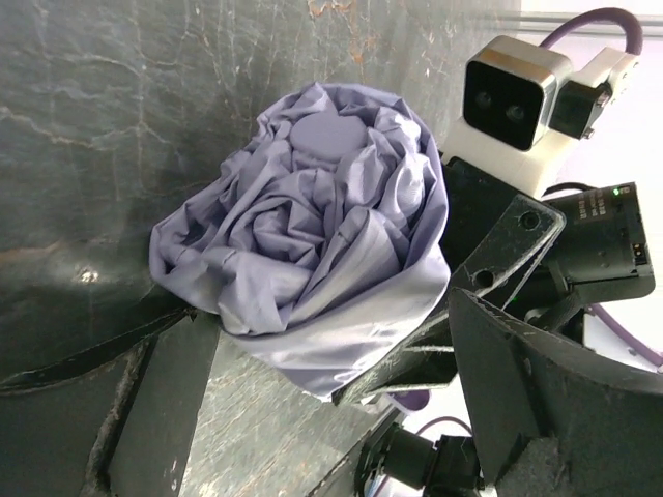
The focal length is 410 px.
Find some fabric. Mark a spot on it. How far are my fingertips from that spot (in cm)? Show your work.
Where the fingertips would meet: pixel (332, 303), depth: about 14.9 cm
Fabric: pixel (309, 245), depth: about 10.3 cm
Ahead = object depth - fingertip depth = 10.3 - 14.9 = -4.6 cm
Right of the fingertips: about -0.5 cm
Down from the fingertips: about -2.1 cm
Total distance = sqrt(ahead^2 + right^2 + down^2) = sqrt((-4.6)^2 + (-0.5)^2 + (-2.1)^2) = 5.1 cm
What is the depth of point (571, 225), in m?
0.239
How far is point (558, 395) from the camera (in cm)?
7.5
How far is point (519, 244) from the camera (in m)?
0.178
